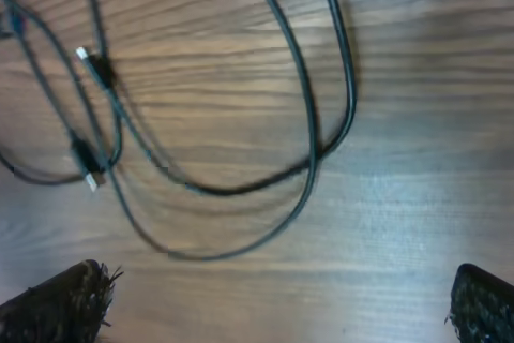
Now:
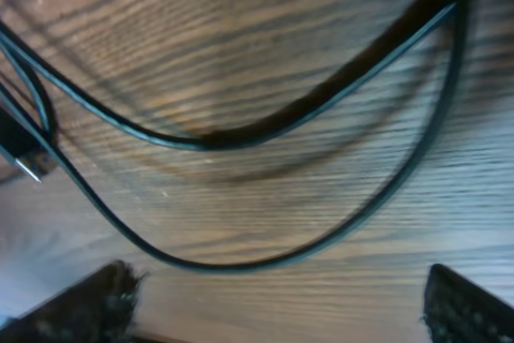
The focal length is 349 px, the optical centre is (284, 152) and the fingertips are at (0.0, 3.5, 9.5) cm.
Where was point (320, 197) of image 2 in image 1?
[251, 230]
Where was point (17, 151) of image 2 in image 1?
[91, 170]
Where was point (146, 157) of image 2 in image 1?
[164, 191]
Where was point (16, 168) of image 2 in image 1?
[74, 178]
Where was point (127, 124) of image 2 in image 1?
[165, 173]
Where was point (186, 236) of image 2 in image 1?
[167, 244]
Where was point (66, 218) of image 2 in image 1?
[81, 218]
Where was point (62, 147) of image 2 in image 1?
[115, 174]
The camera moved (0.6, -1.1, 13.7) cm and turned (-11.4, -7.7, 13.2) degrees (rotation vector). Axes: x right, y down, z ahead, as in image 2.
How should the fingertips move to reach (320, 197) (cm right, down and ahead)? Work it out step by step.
In image 1: (251, 230)
Lens distortion: small
Corrected for the turn = (251, 230) rotated by (11.4, 7.7, -13.2) degrees = (308, 160)
Disparity in y = 160 − 197 = -37 px
Pixels from centre = 160 − 152 = 8 px
Depth = (focal length × move down − pixels from centre × move ahead) / disparity = (349 × (-1.1) − 8 × 13.7) / (-37) = (-383.9 − 109.6) / (-37) = -493.5 / (-37) = 13.3 cm
Right of the camera = (x − centre x) × depth / focal length = (320 − 284) × 13.3 / 349 = 1.4 cm
Down from the camera = (y − centre y) × depth / focal length = (197 − 152) × 13.3 / 349 = 1.7 cm
Offset = (right, down, depth) − fingertips = (1.4, 1.7, 13.3) − (0.0, 3.5, 9.5) = (1.4, -1.8, 3.8) cm
Between the fingers? no
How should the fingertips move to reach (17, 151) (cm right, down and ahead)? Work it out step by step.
In image 1: (91, 170)
Lens distortion: small
Corrected for the turn = (91, 170) rotated by (11.4, 7.7, -13.2) degrees = (149, 138)
Disparity in x = 149 − 17 = 132 px
Pixels from centre = 149 − 284 = -135 px
Depth = (focal length × move right − pixels from centre × move ahead) / disparity = (349 × 0.6 − (-135) × 13.7) / 132 = (209.4 − (-1849.5)) / 132 = 2058.9 / 132 = 15.6 cm
Right of the camera ≈ -12.1 cm
Down from the camera ≈ -0.1 cm
Offset = (right, down, depth) − fingertips = (-12.1, -0.1, 15.6) − (0.0, 3.5, 9.5) = (-12.1, -3.6, 6.1) cm
Between the fingers? no
